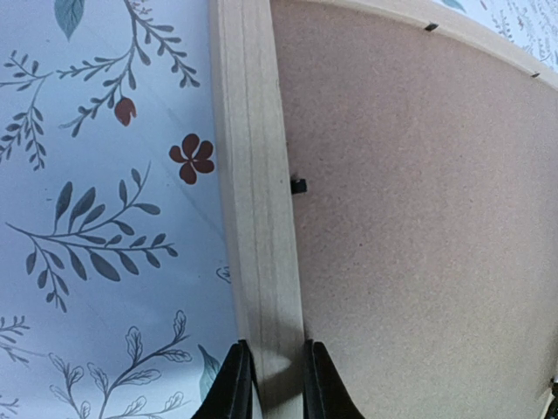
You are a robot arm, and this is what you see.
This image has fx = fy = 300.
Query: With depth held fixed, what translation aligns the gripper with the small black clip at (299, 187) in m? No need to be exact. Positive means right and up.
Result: [0.01, 0.05]
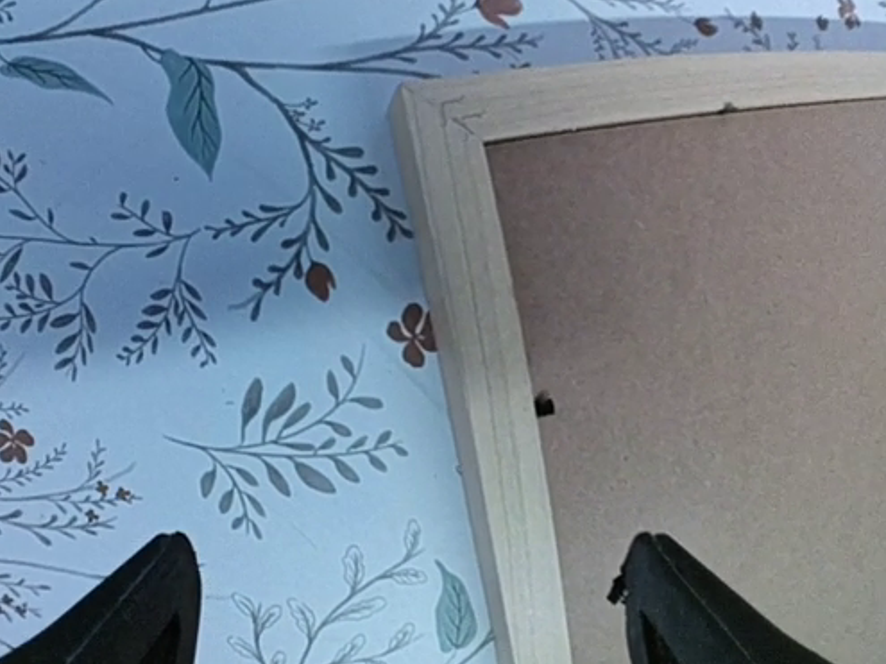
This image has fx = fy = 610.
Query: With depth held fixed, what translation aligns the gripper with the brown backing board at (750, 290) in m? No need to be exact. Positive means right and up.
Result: [0.11, 0.00]
